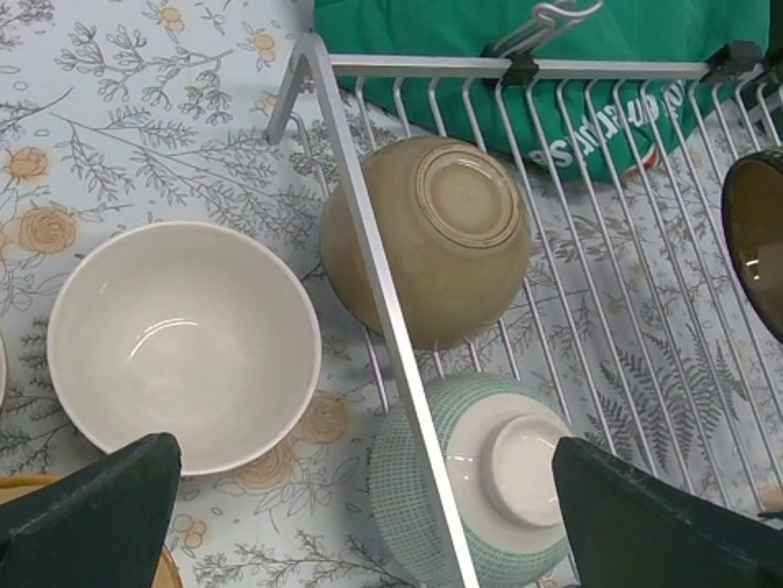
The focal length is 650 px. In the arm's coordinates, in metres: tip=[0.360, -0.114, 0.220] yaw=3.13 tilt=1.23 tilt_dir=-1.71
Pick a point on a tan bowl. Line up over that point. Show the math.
Tan bowl: pixel (447, 206)
Going straight down, the gripper lands at: (234, 525)
Gap right in the picture: about 0.068 m
Gap up in the picture: about 0.135 m
Picture right, in the arm's axes = (cos(yaw), sin(yaw)) = (cos(3.13), sin(3.13)) = (-1.000, 0.012)
Picture up, in the arm's axes = (-sin(yaw), cos(yaw)) = (-0.012, -1.000)
Move = gap right * picture right + gap up * picture up = 0.068 * (-1.000, 0.012) + 0.135 * (-0.012, -1.000) = (-0.070, -0.134) m
New position = tip + move = (0.360, -0.114) + (-0.070, -0.134) = (0.290, -0.248) m
Length of the move = sqrt((-0.070)^2 + (-0.134)^2) = 0.151 m
Lined up before moving (within 0.02 m)? 0.151 >= 0.02, so no
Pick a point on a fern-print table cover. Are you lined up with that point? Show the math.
Fern-print table cover: pixel (46, 112)
Going straight down, the gripper lands at: (234, 525)
Gap right in the picture: about -0.120 m
Gap up in the picture: about 0.215 m
Picture right, in the arm's axes = (cos(yaw), sin(yaw)) = (cos(3.13), sin(3.13)) = (-1.000, 0.012)
Picture up, in the arm's axes = (-sin(yaw), cos(yaw)) = (-0.012, -1.000)
Move = gap right * picture right + gap up * picture up = -0.120 * (-1.000, 0.012) + 0.215 * (-0.012, -1.000) = (0.117, -0.216) m
New position = tip + move = (0.360, -0.114) + (0.117, -0.216) = (0.477, -0.330) m
Length of the move = sqrt(0.117^2 + (-0.216)^2) = 0.246 m
Lined up (within 0.02 m)? 0.246 >= 0.02, so no
